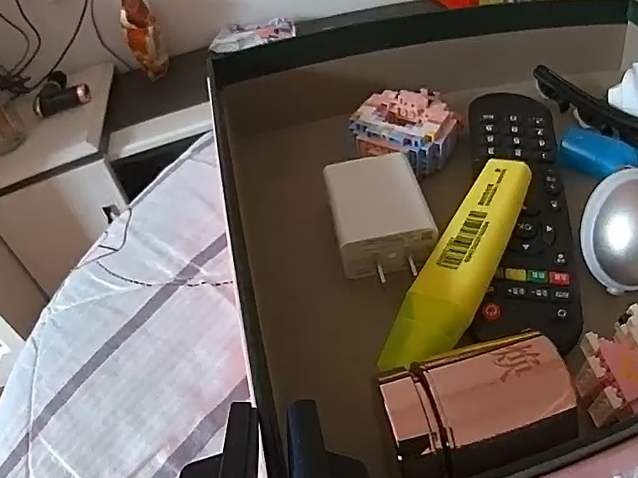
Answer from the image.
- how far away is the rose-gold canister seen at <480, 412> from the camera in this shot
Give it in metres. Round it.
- 0.12 metres
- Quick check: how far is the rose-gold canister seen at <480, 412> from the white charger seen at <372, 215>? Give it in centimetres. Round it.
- 10 centimetres
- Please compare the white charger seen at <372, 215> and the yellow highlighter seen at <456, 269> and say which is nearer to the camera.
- The yellow highlighter
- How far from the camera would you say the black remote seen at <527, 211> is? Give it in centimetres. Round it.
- 19 centimetres
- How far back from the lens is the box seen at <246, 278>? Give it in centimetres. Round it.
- 15 centimetres
